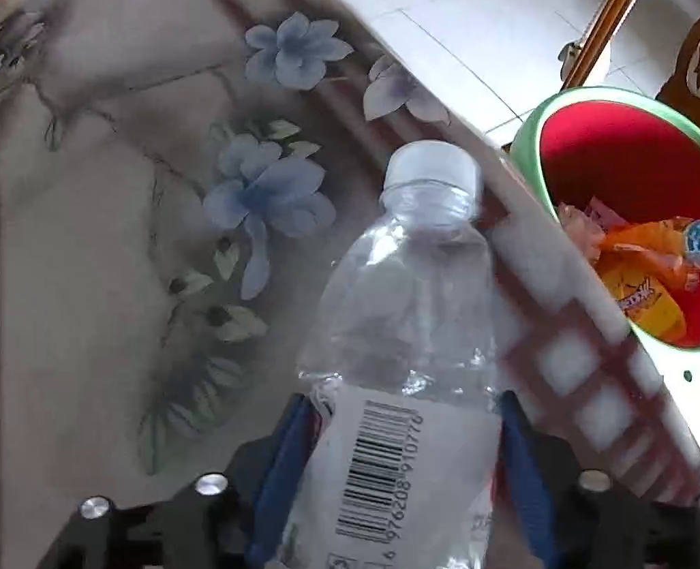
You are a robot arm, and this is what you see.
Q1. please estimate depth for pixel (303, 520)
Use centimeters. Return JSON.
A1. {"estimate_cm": 9.7}

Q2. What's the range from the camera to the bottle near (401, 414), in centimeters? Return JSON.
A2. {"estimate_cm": 10.5}

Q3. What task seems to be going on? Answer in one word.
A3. Grasping

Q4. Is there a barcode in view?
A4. Yes, a barcode is in view.

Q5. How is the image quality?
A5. The image is somewhat soft, with uneven lighting and a bright floor area at the upper right.

